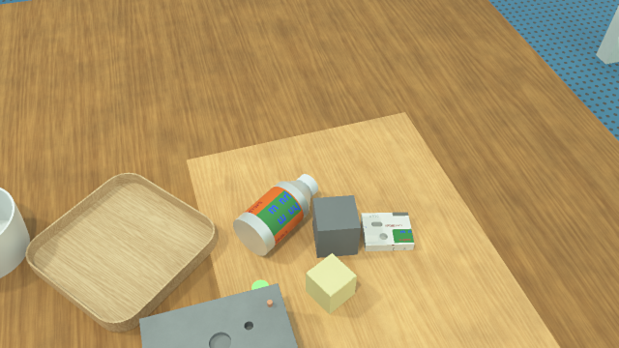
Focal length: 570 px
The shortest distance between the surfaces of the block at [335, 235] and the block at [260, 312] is 8.5 centimeters.
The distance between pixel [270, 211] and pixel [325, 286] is 11.7 centimeters.
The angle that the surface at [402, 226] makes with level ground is 0 degrees.
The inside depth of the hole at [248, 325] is 1.0 centimeters.
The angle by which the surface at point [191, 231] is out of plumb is 90 degrees.
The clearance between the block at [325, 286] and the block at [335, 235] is 2.2 centimeters.
